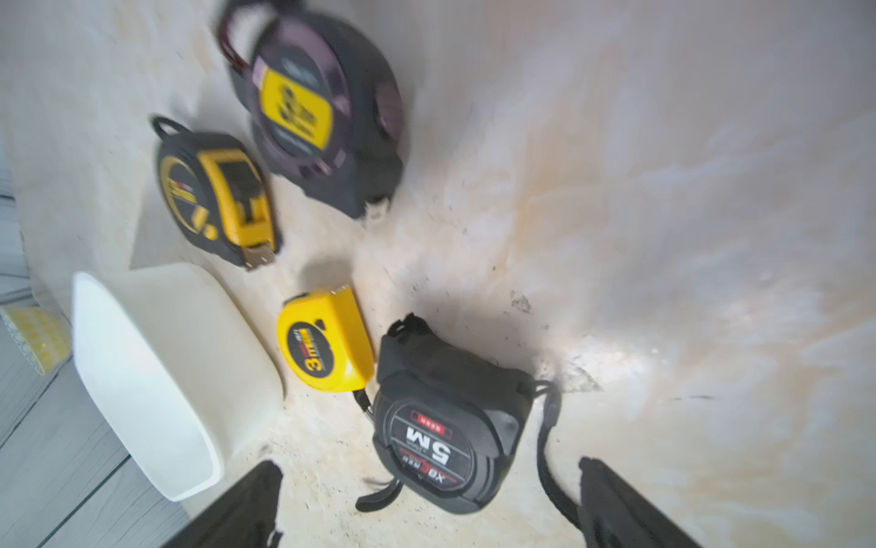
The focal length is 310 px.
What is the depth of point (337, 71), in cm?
10.0
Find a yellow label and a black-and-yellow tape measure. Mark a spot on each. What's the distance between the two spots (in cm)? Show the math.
Yellow label: at (293, 107), depth ≈ 11.2 cm
Black-and-yellow tape measure: at (211, 183), depth ≈ 16.4 cm
Difference in the image plane ≈ 6.7 cm
Depth difference = 16.4 − 11.2 = 5.2 cm
Straight-line distance = √(difference in the image plane² + depth difference²) = √(6.7² + 5.2²) = 8.5 cm
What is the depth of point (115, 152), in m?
0.258
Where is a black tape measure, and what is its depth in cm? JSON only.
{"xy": [315, 86], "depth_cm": 10.5}
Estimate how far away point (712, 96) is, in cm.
8.4
